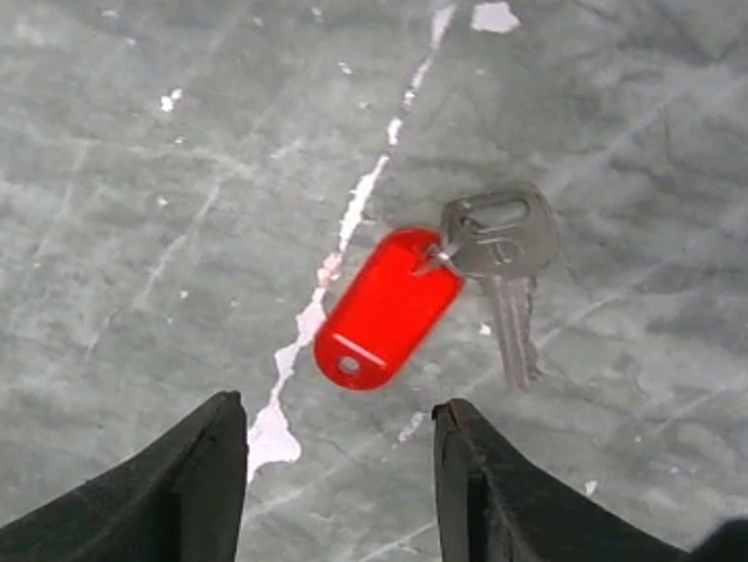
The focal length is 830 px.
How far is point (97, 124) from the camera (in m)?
0.195
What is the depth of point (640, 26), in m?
0.160
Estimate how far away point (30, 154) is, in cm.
20.2
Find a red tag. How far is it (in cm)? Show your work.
Location: (390, 307)
Edge pixels: (353, 281), (422, 336)
Apparent size = √((422 - 353)² + (336 - 281)²) = 88 px
True size ≈ 2.1 cm
Depth = focal length · true size / apparent size = 830 · 2.1 / 88 = 19.8 cm
